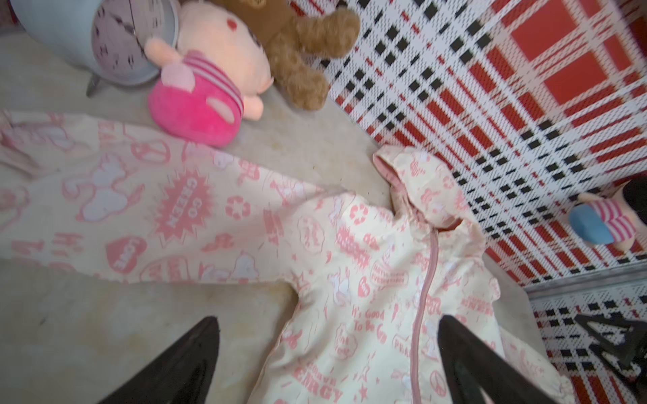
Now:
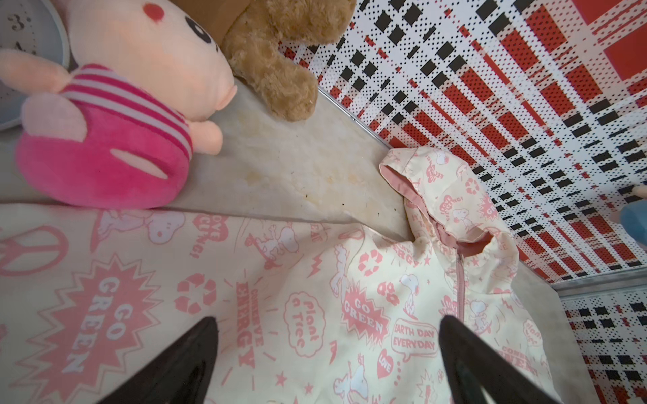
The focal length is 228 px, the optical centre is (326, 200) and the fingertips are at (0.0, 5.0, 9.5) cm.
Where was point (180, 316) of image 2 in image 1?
[228, 218]
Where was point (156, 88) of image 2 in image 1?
[228, 70]
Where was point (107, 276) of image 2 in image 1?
[191, 177]
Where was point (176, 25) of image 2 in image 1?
[243, 33]
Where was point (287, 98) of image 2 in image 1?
[306, 91]
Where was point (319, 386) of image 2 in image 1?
[318, 273]
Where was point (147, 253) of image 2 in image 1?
[212, 172]
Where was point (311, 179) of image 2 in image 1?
[318, 157]
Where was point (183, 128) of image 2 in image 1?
[240, 97]
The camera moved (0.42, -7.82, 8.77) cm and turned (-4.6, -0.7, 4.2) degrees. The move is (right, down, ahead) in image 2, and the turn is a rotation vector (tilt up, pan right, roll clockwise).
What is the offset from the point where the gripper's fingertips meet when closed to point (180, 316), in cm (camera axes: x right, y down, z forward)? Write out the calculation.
Match in image 1: (228, 218)
Lens distortion: small
With the camera's turn undone = (228, 218) rotated by (4.6, 0.7, -4.2) degrees = (233, 207)
Disparity in y = 207 - 316 = -109 px
Pixels from centre = 207 - 200 = 7 px
Depth = (focal length × move down - pixels from centre × move ahead) / disparity = (228 × (-7.82) - 7 × 8.77) / (-109) = (-1782.96 - 61.39) / (-109) = -1844.35 / (-109) = 16.9 cm
Right of the camera ≈ -10.9 cm
Down from the camera ≈ 8.1 cm
From the fingertips = (right, down, depth) - fingertips = (-10.9, 8.1, 16.9) - (0.0, 5.0, 9.5) = (-10.9, 3.1, 7.4) cm
Would the fingertips close on that exact spot? no
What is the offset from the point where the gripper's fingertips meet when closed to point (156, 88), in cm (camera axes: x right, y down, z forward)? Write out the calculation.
Match in image 1: (228, 70)
Lens distortion: small
With the camera's turn undone = (228, 70) rotated by (4.6, 0.7, -4.2) degrees = (216, 53)
Disparity in x = 216 - 156 = 60 px
Pixels from centre = 216 - 326 = -110 px
Depth = (focal length × move right - pixels from centre × move ahead) / disparity = (228 × 0.42 - (-110) × 8.77) / 60 = (95.76 - (-964.7)) / 60 = 1060.46 / 60 = 17.7 cm
Right of the camera ≈ -13.3 cm
Down from the camera ≈ -8.2 cm
From the fingertips = (right, down, depth) - fingertips = (-13.3, -8.2, 17.7) - (0.0, 5.0, 9.5) = (-13.3, -13.2, 8.2) cm
Would the fingertips close on that exact spot? no
